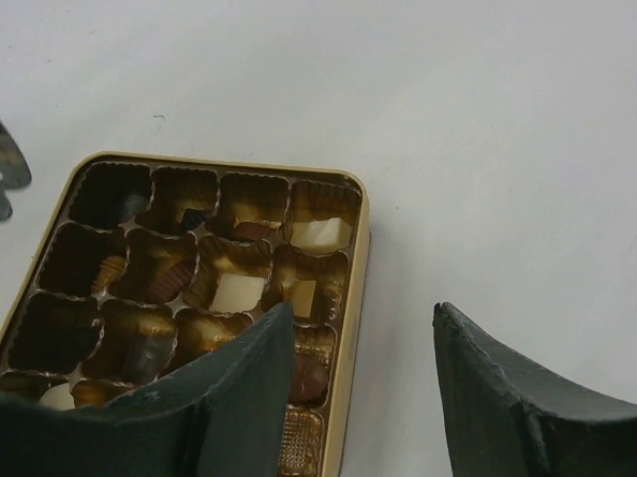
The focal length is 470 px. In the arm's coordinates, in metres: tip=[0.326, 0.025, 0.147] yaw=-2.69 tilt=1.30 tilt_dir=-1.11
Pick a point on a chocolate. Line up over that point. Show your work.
Chocolate: pixel (311, 375)
Spot straight below the gripper: (369, 380)
Error right in the image: about -0.031 m
Error up in the image: about -0.002 m
Image right, in the arm's axes = (cos(yaw), sin(yaw)) = (cos(-2.69), sin(-2.69)) = (-0.900, -0.436)
Image up, in the arm's axes = (-sin(yaw), cos(yaw)) = (0.436, -0.900)
Move = error right * image right + error up * image up = -0.031 * (-0.900, -0.436) + (-0.002) * (0.436, -0.900) = (0.027, 0.015) m
Target = tip + move = (0.326, 0.025) + (0.027, 0.015) = (0.353, 0.040) m
Distance to move = sqrt(0.027^2 + 0.015^2) = 0.031 m
Lined up before the move (within 0.02 m)? 0.031 >= 0.02, so no
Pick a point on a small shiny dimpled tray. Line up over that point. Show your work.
Small shiny dimpled tray: pixel (188, 241)
Spot straight below the gripper: (369, 380)
Error right in the image: about -0.102 m
Error up in the image: about 0.069 m
Image right, in the arm's axes = (cos(yaw), sin(yaw)) = (cos(-2.69), sin(-2.69)) = (-0.900, -0.436)
Image up, in the arm's axes = (-sin(yaw), cos(yaw)) = (0.436, -0.900)
Move = error right * image right + error up * image up = -0.102 * (-0.900, -0.436) + 0.069 * (0.436, -0.900) = (0.122, -0.018) m
Target = tip + move = (0.326, 0.025) + (0.122, -0.018) = (0.448, 0.007) m
Distance to move = sqrt(0.122^2 + (-0.018)^2) = 0.123 m
Lined up before the move (within 0.02 m)? 0.123 >= 0.02, so no
